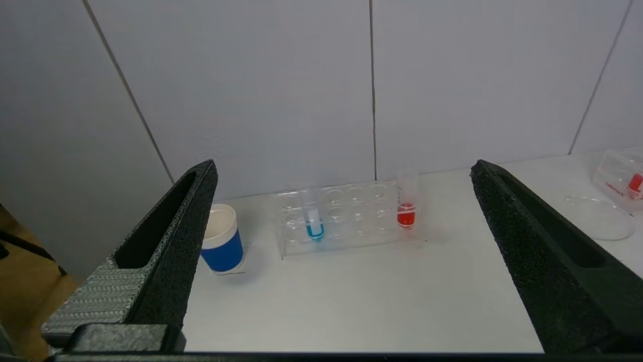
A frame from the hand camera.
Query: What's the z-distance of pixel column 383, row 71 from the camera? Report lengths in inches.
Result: About 21.1 inches.
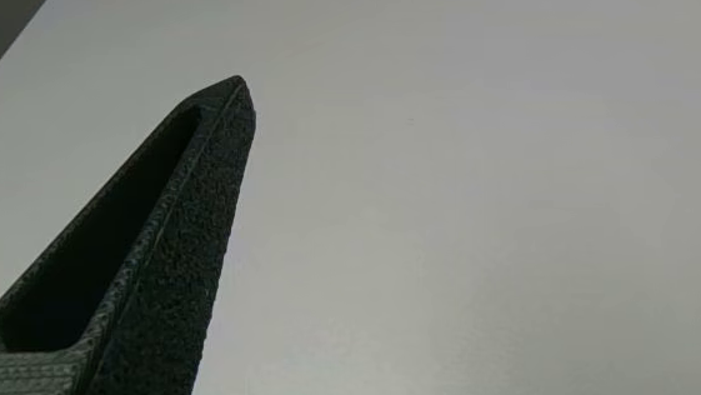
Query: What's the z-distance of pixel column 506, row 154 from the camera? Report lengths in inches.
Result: About 12.0 inches.
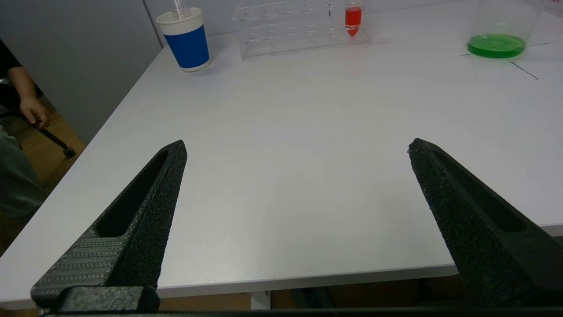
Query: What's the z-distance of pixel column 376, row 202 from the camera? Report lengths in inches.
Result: About 10.1 inches.
